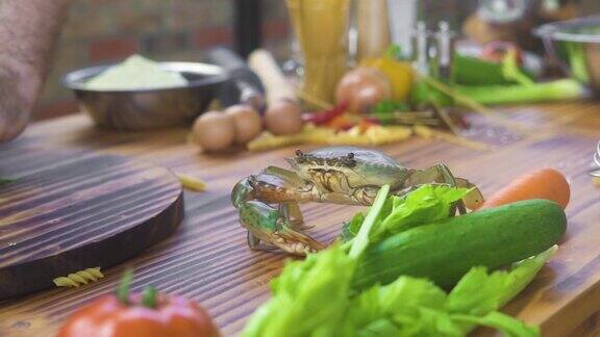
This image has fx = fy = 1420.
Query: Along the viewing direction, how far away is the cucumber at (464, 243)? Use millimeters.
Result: Close to 1039 mm.
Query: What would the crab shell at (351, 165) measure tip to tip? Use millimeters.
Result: 96 mm or so.
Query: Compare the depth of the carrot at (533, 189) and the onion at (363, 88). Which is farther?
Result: Looks like the onion.
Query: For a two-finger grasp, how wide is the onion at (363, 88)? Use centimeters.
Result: Just about 6.3 cm.
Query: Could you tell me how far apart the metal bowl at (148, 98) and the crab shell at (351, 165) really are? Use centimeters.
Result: Approximately 51.8 cm.
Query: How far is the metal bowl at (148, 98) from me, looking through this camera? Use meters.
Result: 1.570 m, roughly.
